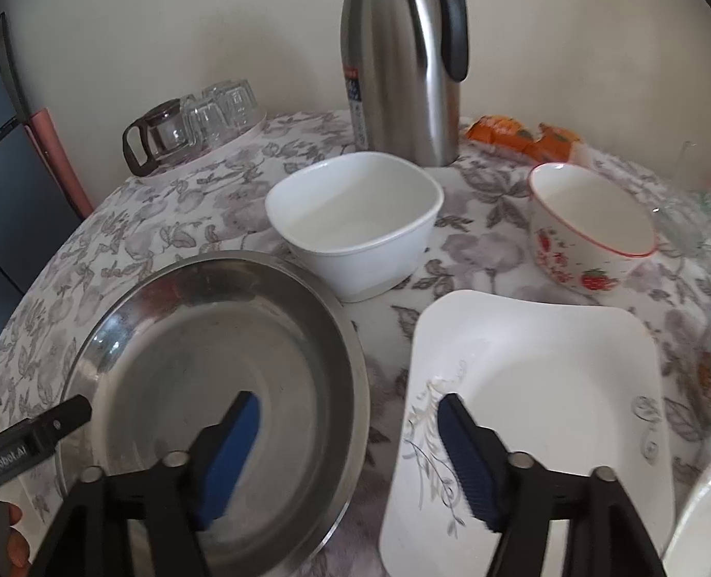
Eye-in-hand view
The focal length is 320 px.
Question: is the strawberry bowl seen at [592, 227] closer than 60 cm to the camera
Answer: Yes

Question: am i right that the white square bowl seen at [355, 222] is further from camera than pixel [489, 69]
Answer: No

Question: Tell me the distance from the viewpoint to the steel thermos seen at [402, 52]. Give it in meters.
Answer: 0.235 m

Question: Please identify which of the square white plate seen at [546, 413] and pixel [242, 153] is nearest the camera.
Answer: The square white plate seen at [546, 413]

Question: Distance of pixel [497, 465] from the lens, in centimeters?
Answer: 6.8 cm

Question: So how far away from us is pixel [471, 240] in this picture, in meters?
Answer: 0.247 m

